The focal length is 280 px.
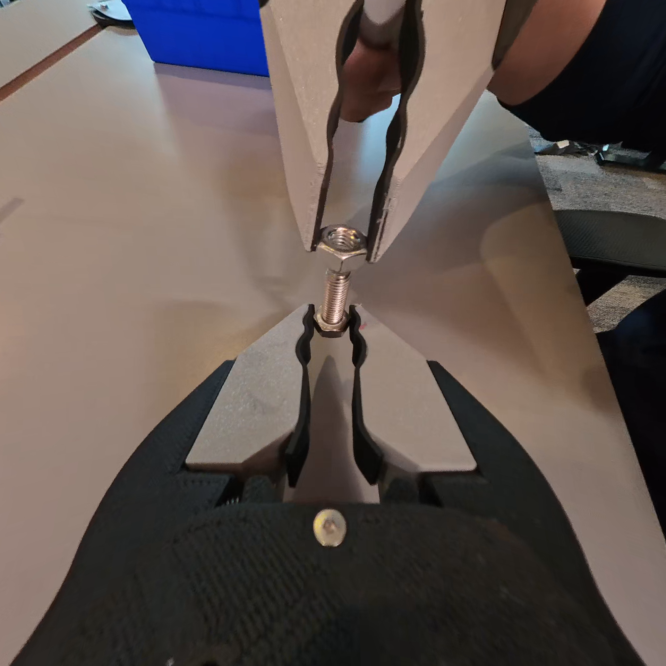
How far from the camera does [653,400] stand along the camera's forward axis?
219mm

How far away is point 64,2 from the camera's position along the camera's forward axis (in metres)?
0.441

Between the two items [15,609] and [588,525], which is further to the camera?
[588,525]

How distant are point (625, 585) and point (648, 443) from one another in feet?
0.416

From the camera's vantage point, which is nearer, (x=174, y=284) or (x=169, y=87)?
(x=174, y=284)

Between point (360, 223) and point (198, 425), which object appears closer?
point (198, 425)

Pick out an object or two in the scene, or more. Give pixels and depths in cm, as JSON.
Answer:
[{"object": "silver bolt", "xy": [335, 301], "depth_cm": 11.2}, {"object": "silver hex nut", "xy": [341, 247], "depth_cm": 9.3}, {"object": "grey table", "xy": [126, 216], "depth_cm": 23.3}, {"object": "blue bin", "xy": [202, 36], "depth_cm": 32.8}]

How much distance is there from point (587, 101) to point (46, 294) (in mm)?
425

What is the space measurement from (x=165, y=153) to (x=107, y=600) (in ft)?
1.124

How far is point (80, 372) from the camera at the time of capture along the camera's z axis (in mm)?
170

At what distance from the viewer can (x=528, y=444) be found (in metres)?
0.162

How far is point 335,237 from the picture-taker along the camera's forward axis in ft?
0.314

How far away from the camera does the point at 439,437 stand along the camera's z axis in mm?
69

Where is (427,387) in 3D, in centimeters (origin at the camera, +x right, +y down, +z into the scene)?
(2.8, 1.7, 8.4)

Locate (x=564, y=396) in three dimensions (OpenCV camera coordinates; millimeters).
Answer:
(147, 40, 177)

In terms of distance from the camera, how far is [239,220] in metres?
0.236

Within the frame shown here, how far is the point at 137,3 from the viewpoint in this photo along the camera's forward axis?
30.9 centimetres

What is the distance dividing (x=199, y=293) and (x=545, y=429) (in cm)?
24.1
